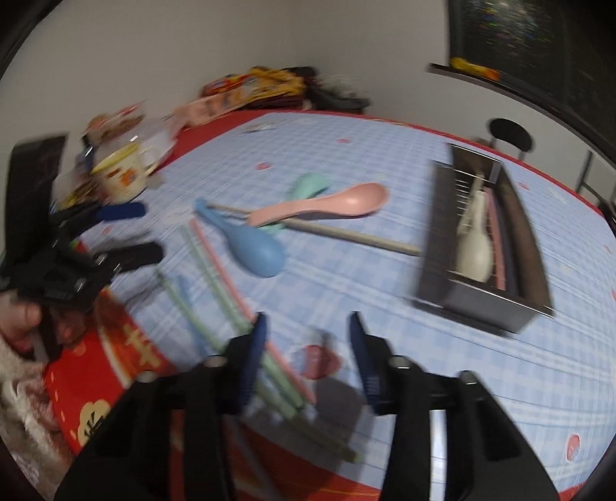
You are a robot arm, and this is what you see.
Is it the case that point column 212, row 289 is closer to the camera than point column 384, row 322? Return a boolean.
Answer:
false
Point column 373, row 257 and point column 369, row 194: which of them is farther from the lens?
Answer:
point column 369, row 194
is point column 352, row 126 nearer to camera compared to point column 309, row 222
Return a boolean.
Answer:
false
i need the depth for point column 212, row 301
Answer:
177 millimetres
What's the length of the vector from point column 384, row 322 to point column 212, row 301?
Answer:
132 millimetres
Work out how far point column 373, row 257 is from point column 352, row 126.
Answer:
391 millimetres
Find the real distance, not the image one, between point column 212, row 289 and point column 369, row 194.
Answer:
176 millimetres
